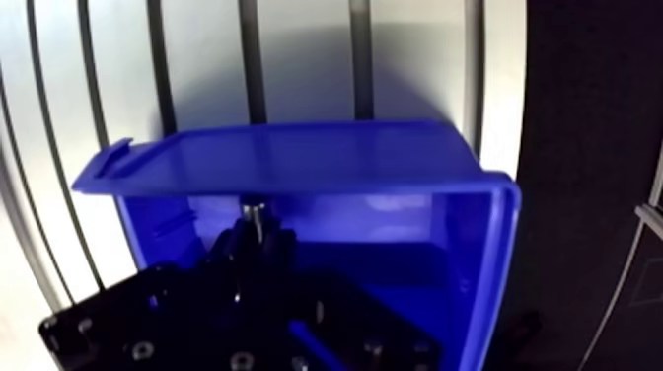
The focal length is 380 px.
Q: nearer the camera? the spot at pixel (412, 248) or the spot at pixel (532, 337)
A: The spot at pixel (412, 248) is closer.
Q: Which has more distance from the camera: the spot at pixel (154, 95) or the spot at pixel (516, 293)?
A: The spot at pixel (516, 293), by depth.
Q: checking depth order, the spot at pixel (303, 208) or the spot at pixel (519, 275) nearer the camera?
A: It's the spot at pixel (303, 208).
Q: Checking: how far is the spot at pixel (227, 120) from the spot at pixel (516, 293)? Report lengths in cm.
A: 142.0 centimeters or so.
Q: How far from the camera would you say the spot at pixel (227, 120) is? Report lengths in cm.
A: Its depth is about 17.8 centimeters.
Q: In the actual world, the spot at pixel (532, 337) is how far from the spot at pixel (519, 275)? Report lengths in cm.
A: Somewhere around 37.1 centimeters.
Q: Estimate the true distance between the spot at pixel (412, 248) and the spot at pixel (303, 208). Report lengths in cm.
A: roughly 5.9 centimeters
